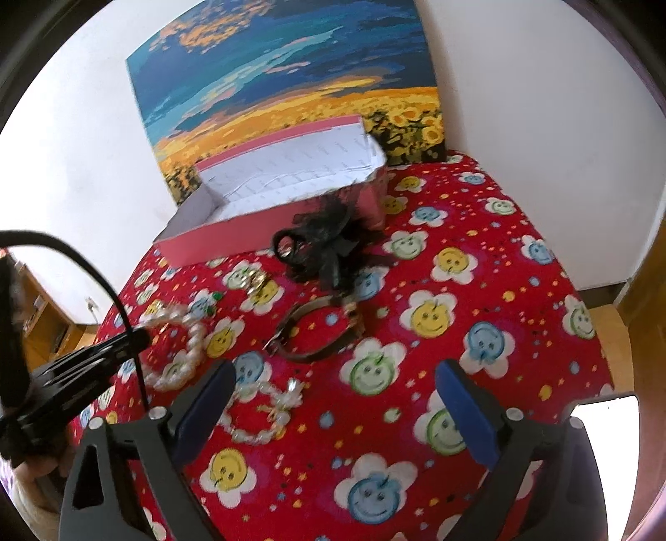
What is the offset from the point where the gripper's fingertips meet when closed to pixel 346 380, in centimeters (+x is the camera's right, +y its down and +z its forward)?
(0.7, 2.0, 2.0)

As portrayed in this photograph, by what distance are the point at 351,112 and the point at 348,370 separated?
33.7 cm

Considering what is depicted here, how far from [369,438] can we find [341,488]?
0.033 m

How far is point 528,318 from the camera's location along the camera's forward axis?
0.138m

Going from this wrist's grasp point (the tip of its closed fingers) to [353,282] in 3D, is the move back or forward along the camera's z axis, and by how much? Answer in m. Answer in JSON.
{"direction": "forward", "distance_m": 0.074}

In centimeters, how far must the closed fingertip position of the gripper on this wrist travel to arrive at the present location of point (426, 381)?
5.6

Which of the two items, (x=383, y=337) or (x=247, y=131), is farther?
(x=247, y=131)

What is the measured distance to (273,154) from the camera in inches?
13.31

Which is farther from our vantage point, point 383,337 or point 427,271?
point 427,271

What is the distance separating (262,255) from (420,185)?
206mm

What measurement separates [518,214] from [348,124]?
0.240 meters

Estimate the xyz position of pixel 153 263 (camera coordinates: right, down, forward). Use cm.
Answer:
(-29.3, -4.0, 33.8)

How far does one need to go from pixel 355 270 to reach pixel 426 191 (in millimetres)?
150

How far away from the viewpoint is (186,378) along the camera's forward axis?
6.95 inches

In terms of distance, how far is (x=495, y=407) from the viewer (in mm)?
67

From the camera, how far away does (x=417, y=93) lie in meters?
0.268

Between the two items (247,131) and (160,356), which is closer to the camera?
(160,356)

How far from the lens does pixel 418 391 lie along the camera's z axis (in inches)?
5.22

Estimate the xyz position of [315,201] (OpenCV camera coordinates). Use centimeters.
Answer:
(-1.6, -7.7, 21.6)

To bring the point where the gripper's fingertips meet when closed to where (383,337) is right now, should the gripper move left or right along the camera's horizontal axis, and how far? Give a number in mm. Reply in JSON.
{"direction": "right", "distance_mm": 31}

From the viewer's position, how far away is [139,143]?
1.218 feet

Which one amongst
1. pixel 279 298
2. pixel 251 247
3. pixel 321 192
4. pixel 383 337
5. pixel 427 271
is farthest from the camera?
pixel 321 192

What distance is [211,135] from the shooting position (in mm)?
334

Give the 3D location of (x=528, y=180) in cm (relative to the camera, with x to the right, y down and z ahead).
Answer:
(37.4, -20.6, 35.1)

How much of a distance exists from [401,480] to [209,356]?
0.168 meters

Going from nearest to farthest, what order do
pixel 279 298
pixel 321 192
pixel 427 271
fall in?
pixel 427 271, pixel 279 298, pixel 321 192

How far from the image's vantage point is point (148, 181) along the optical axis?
443 millimetres
